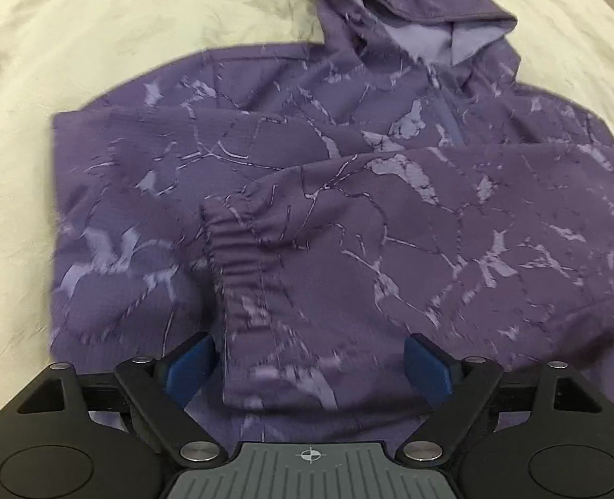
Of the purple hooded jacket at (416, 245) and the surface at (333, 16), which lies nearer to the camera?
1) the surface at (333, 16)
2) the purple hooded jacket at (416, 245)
2
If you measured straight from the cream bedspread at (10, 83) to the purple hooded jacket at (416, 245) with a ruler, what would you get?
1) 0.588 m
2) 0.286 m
2
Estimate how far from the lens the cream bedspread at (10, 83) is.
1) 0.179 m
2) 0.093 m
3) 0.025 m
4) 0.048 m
1
